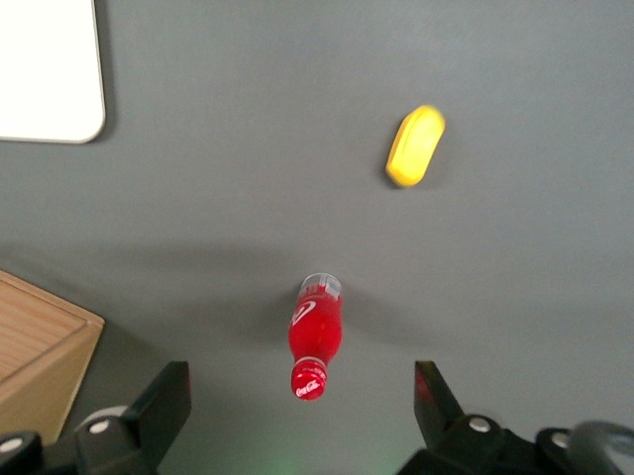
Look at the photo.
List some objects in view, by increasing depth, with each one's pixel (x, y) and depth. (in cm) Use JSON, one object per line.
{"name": "red bottle", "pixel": [315, 329], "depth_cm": 34.7}
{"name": "yellow block", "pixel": [417, 138], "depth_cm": 38.3}
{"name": "white tray", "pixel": [51, 81], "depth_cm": 41.5}
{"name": "wooden box", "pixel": [48, 342], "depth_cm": 41.6}

